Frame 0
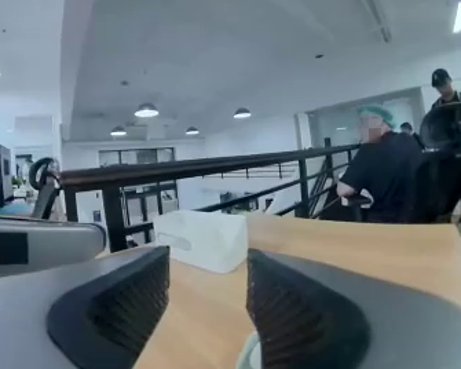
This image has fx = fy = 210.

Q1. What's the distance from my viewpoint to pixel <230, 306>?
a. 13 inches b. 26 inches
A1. a

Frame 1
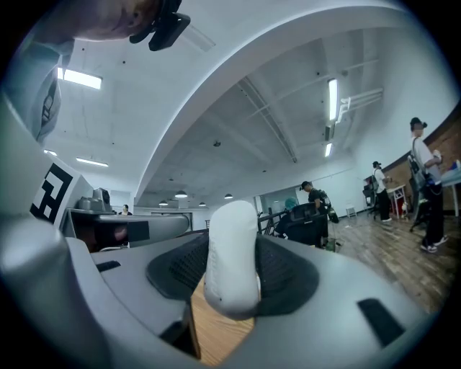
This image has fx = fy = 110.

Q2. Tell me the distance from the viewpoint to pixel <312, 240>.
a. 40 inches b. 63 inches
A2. a

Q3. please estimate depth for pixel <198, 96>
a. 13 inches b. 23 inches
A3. b

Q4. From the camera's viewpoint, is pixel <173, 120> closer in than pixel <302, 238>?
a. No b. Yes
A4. b

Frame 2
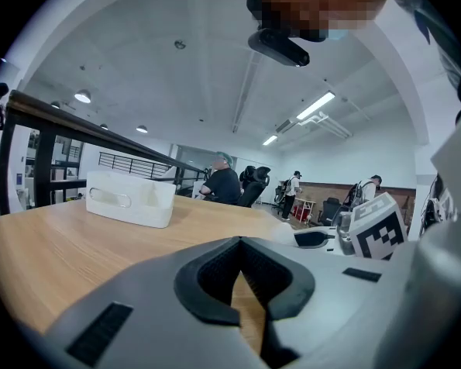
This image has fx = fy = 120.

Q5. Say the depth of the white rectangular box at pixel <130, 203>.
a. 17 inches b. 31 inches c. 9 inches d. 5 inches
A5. c

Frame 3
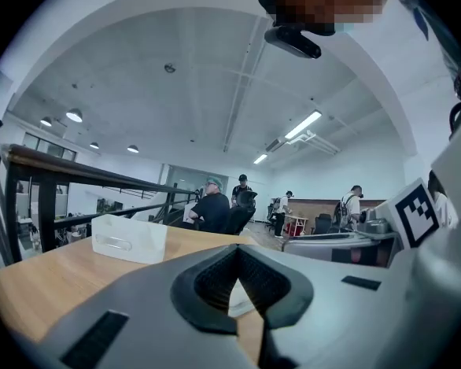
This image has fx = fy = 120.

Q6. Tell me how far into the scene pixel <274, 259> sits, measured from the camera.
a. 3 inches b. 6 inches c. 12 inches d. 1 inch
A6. a

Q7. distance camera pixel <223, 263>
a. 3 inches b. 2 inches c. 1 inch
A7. a

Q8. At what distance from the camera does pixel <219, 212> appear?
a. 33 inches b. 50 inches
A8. b

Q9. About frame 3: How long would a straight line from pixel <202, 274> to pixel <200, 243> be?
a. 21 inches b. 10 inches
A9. a

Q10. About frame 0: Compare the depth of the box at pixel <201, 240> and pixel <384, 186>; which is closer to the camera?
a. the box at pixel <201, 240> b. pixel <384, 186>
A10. a

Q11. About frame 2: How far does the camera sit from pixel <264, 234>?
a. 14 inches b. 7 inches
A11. a

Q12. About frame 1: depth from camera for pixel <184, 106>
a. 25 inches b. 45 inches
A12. a

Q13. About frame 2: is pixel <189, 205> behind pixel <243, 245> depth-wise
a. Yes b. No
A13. a

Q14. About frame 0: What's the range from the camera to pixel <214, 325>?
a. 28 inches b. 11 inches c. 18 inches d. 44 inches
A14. b

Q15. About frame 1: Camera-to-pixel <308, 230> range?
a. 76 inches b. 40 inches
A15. b

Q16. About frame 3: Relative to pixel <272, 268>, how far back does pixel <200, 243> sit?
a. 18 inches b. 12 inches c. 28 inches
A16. a

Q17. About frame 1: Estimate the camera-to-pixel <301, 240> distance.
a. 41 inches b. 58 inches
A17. a

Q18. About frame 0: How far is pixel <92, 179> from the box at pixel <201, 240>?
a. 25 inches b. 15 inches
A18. b

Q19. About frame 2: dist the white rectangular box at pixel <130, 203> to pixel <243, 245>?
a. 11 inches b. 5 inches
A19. a

